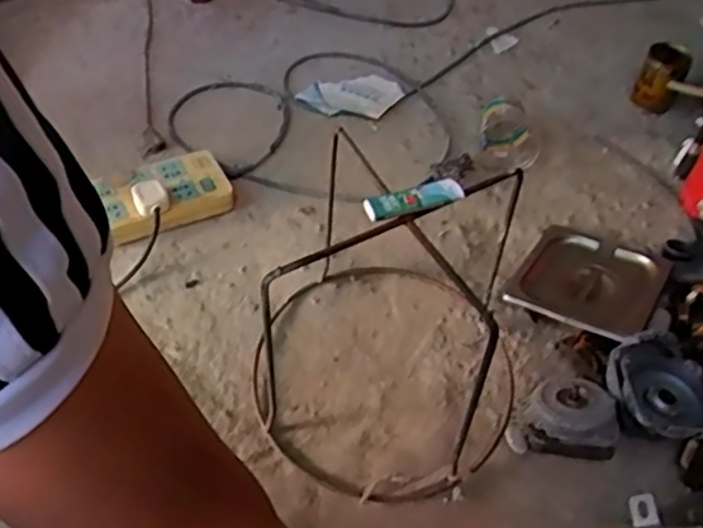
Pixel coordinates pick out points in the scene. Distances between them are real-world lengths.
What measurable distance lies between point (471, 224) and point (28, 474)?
2.537ft

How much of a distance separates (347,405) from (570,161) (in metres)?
0.514

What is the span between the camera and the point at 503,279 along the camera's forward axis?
872 millimetres

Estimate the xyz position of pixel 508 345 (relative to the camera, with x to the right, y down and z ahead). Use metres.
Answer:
(0.181, 0.094, 0.828)

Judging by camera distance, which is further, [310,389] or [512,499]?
[310,389]

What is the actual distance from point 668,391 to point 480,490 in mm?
208

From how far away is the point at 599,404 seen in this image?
28.30 inches

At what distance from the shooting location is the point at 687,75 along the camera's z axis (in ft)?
3.367

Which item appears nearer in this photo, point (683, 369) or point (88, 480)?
point (88, 480)

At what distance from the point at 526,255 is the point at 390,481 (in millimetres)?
351

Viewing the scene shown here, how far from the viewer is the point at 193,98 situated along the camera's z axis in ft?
3.648

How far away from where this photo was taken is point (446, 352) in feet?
2.678

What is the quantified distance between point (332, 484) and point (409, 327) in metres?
0.206

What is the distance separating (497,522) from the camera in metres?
0.695

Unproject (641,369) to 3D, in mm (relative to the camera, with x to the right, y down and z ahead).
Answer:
(288, 105, 718)

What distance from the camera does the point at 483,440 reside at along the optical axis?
76.7 cm

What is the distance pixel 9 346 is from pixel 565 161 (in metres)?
0.953

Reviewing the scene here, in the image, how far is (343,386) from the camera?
2.544ft

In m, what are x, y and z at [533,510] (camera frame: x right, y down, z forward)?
(0.178, 0.241, 0.702)

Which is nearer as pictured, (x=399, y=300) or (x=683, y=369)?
(x=683, y=369)

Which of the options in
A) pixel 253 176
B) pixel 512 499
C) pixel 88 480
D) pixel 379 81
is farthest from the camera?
pixel 379 81

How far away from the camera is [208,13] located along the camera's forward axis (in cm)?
121.4

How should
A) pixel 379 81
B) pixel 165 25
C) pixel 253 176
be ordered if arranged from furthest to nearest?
pixel 165 25 > pixel 379 81 > pixel 253 176
